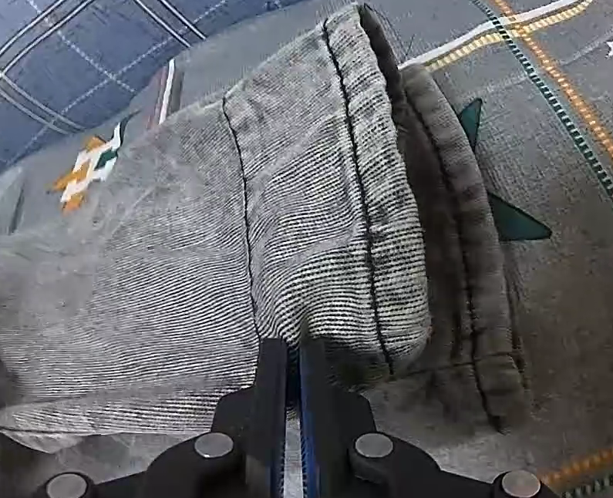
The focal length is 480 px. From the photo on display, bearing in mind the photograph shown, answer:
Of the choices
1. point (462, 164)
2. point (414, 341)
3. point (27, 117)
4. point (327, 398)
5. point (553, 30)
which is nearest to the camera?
point (327, 398)

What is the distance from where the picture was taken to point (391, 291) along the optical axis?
0.411 feet

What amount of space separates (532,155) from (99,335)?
0.206m

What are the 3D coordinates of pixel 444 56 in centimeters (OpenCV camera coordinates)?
(7.6, -10.3, 23.5)

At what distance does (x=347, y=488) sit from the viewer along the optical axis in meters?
0.073

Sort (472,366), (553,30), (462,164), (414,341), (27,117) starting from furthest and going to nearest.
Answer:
(27,117), (553,30), (462,164), (472,366), (414,341)

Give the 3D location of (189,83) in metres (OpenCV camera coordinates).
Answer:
(-0.087, -0.123, 0.330)

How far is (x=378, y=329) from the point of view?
126mm

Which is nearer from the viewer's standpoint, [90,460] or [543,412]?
[543,412]

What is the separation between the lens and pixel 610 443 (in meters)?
0.137

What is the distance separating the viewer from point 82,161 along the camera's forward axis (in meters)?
0.361

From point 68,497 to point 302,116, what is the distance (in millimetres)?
134

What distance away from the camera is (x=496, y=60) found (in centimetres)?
21.8

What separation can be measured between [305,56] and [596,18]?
6.71 inches

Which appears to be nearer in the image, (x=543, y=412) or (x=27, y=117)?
(x=543, y=412)

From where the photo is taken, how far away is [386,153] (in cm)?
13.3

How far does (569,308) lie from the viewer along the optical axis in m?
0.162

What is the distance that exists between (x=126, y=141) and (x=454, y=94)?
0.238 meters

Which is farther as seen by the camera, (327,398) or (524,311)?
(524,311)

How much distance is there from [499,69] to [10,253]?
0.978 ft

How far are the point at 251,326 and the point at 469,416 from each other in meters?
0.079

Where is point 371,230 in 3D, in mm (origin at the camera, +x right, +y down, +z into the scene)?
(18, -5, 130)

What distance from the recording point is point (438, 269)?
15.9 centimetres
